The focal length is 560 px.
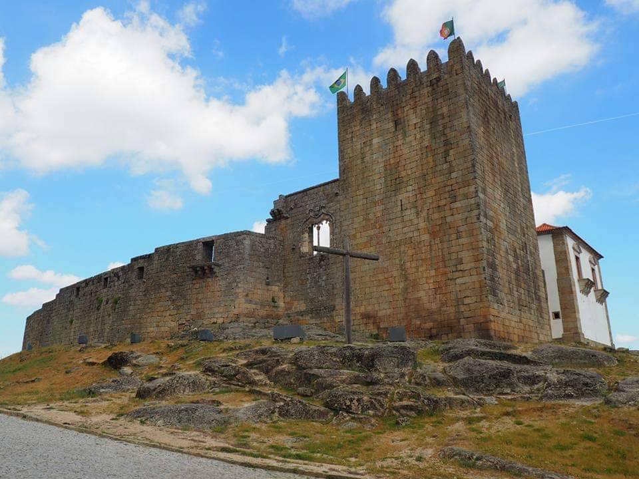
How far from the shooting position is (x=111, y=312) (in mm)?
29141

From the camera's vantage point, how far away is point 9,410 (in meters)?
14.0

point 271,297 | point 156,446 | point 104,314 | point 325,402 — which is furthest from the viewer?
point 104,314

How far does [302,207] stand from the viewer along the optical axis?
2559 cm

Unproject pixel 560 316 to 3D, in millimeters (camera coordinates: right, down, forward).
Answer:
(11579, 3689, 26953)

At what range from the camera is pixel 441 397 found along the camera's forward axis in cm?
1341

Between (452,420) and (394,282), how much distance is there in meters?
8.95

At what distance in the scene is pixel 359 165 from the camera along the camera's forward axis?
23484 millimetres

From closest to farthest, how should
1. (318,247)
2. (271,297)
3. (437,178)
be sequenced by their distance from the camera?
(318,247) < (437,178) < (271,297)

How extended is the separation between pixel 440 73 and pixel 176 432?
16.3m

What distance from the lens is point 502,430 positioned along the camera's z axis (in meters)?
11.5

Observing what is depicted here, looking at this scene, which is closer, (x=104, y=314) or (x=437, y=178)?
(x=437, y=178)

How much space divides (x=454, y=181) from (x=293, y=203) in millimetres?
8467

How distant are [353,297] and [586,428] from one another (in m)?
11.9

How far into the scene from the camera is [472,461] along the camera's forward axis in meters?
9.95

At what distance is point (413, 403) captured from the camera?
43.2ft

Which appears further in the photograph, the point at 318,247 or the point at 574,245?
the point at 574,245

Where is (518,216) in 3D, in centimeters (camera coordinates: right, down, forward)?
(790, -91, 2233)

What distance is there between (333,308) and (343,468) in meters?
13.4

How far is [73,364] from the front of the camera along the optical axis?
2253 cm

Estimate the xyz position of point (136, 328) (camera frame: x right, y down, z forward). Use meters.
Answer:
(-8.84, 4.30, 27.19)

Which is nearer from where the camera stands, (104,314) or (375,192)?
(375,192)

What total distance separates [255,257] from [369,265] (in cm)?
564
